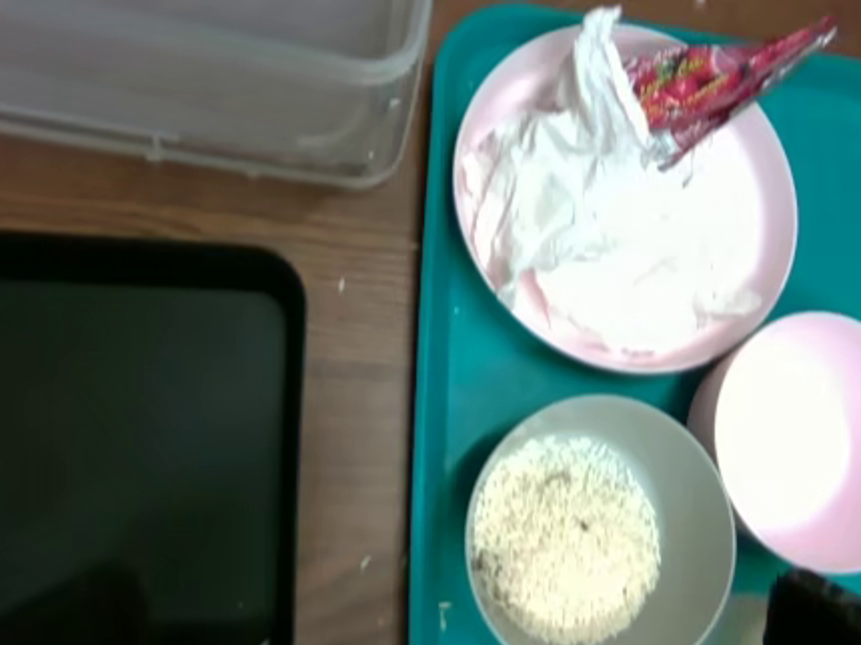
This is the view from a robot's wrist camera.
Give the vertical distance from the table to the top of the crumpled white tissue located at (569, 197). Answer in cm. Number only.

6.1

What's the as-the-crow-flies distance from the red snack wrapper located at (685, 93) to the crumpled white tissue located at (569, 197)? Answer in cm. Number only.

7.3

